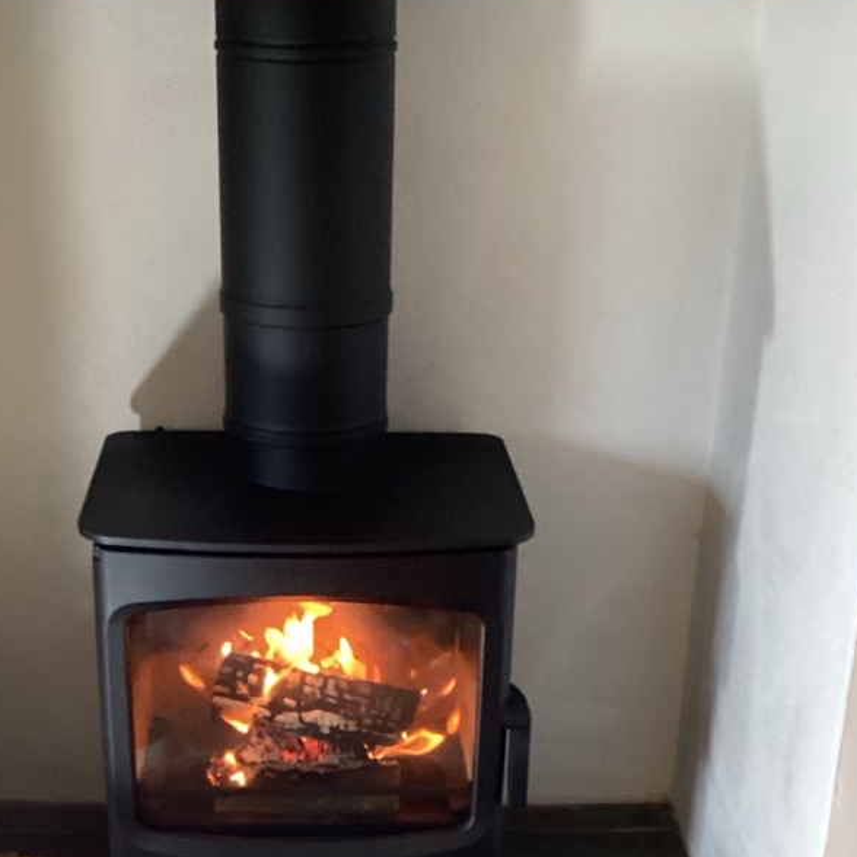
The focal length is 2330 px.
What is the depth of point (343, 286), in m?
2.211
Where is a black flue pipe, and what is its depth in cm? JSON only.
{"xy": [303, 228], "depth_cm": 218.6}
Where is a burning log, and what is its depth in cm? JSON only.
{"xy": [312, 706], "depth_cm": 235.8}
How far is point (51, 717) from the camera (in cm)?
266.2
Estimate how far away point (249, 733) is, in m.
2.365
